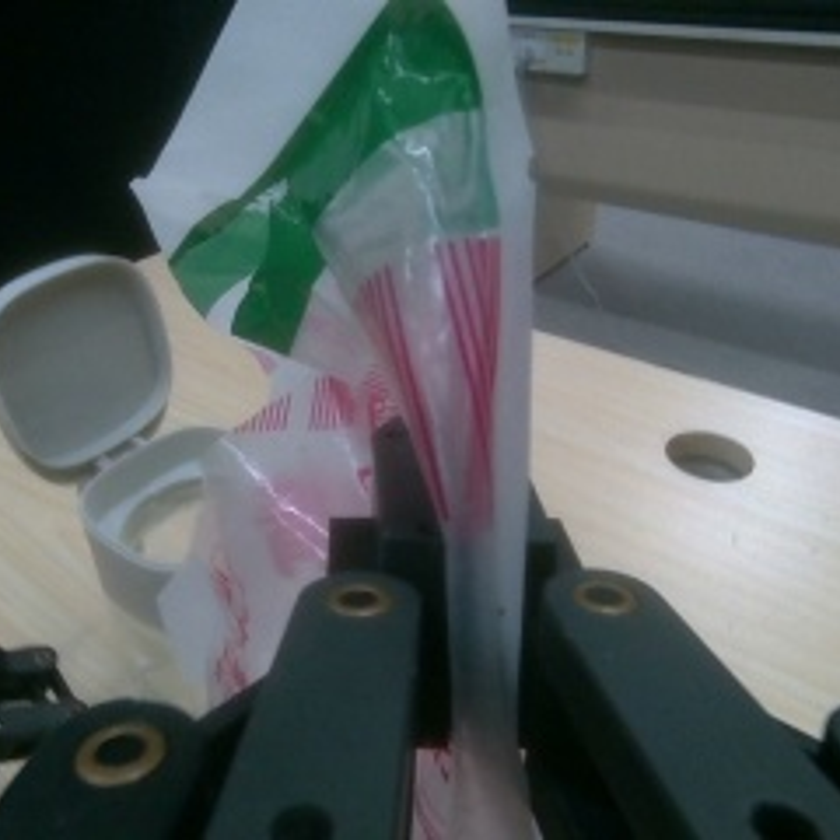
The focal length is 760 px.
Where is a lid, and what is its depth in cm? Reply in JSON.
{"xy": [68, 327], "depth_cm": 28.3}
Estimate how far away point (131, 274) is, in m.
0.295
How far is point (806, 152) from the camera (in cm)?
134.8
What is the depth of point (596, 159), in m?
1.577
